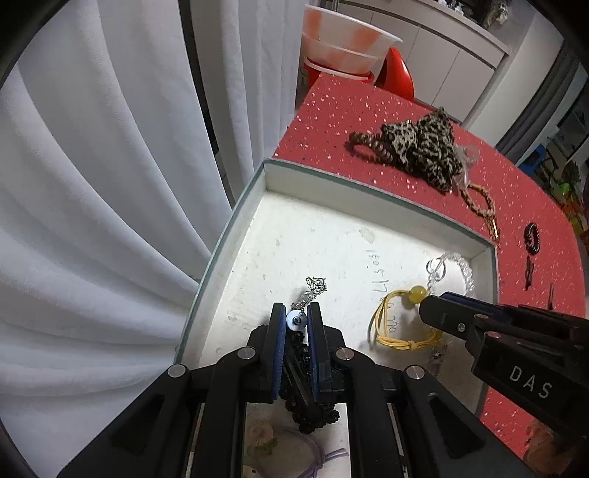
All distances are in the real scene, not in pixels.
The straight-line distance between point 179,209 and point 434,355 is 37 centimeters.
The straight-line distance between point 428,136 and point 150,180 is 33 centimeters.
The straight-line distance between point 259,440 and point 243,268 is 12 centimeters.
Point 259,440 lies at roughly 11 centimeters from the camera.
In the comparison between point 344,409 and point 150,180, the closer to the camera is point 344,409.
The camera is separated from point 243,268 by 16 centimeters.
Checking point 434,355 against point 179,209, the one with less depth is point 434,355.
